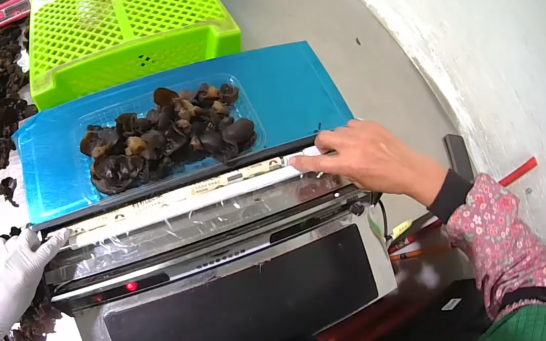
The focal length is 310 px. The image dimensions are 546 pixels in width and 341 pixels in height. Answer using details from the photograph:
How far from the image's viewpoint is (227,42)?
1.647 ft

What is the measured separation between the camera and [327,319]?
43.2 cm

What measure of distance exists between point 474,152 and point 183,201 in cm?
81.4

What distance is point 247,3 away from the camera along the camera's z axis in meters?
0.809

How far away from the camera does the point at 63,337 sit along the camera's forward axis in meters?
0.379

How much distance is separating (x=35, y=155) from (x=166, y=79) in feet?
0.729

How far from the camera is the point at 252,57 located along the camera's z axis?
48.7cm

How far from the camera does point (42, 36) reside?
16.45 inches

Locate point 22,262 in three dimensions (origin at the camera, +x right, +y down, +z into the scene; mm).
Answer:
(-254, 93, 232)

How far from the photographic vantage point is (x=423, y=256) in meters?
1.046

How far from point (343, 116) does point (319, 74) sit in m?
0.084

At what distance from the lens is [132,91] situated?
40.3cm

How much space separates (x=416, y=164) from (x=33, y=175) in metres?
0.490

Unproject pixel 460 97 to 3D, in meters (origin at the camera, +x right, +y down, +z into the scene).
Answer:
(0.542, -0.212, 0.750)

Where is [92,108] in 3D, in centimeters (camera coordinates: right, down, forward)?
(-24.8, -9.3, 37.8)

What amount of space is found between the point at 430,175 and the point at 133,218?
14.13 inches

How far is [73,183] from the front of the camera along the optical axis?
0.333 meters

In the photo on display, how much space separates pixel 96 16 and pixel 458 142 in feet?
3.003
